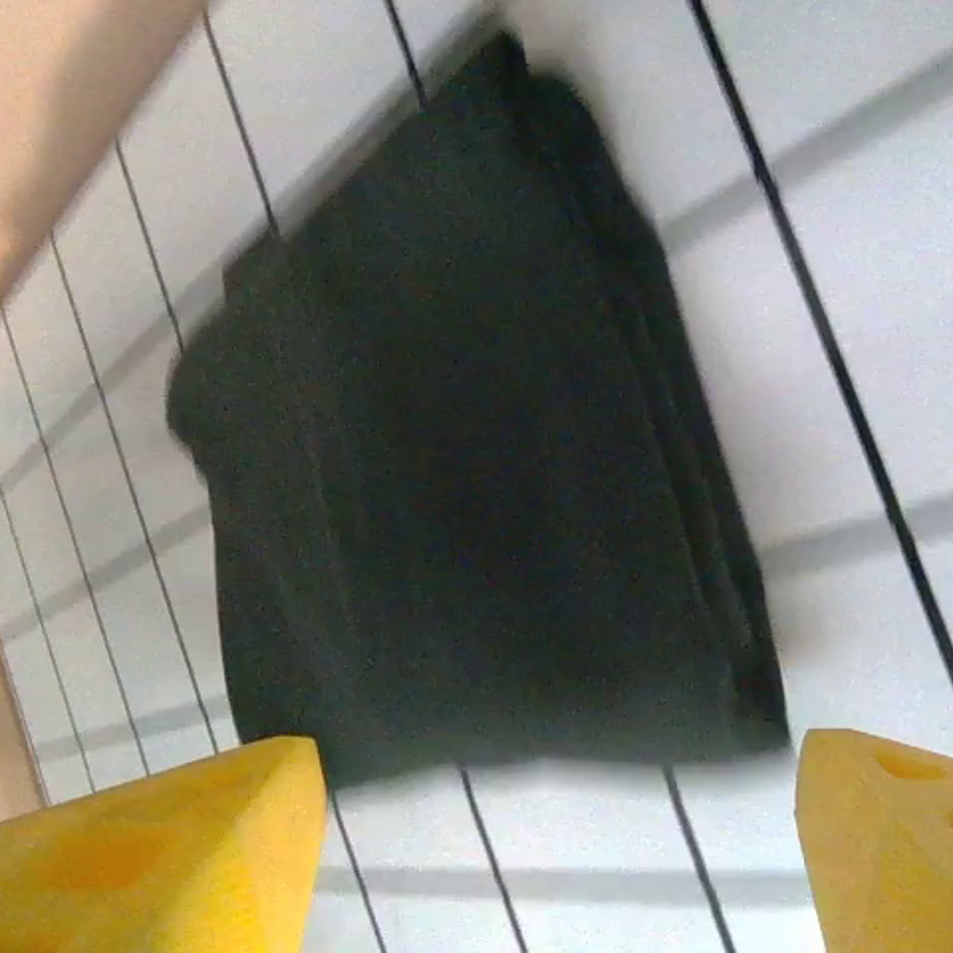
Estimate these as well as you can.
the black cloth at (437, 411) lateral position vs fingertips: Left by 3.7 cm.
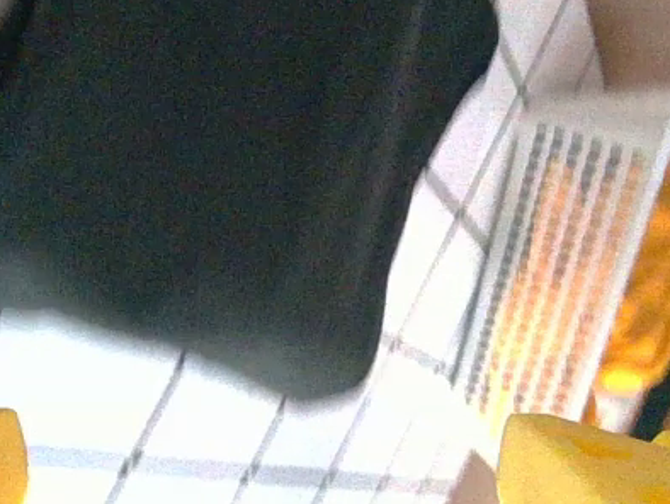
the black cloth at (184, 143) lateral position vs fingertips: Left by 2.3 cm.
